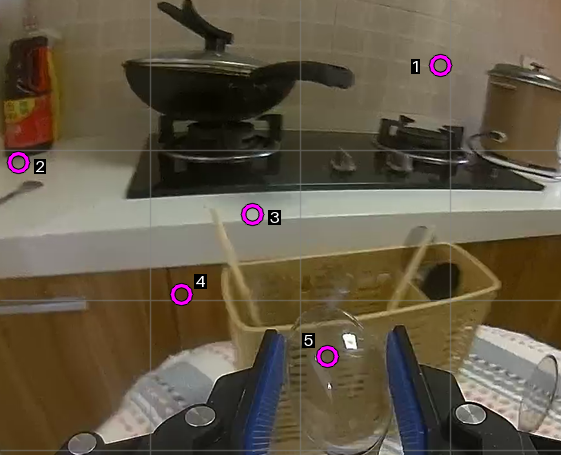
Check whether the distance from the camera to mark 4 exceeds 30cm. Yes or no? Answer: Yes
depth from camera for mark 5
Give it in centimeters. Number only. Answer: 11.7
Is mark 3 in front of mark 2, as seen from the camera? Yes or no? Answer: Yes
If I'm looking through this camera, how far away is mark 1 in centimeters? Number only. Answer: 101.9
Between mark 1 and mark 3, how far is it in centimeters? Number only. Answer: 88.4
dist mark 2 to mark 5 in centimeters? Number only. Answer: 75.8
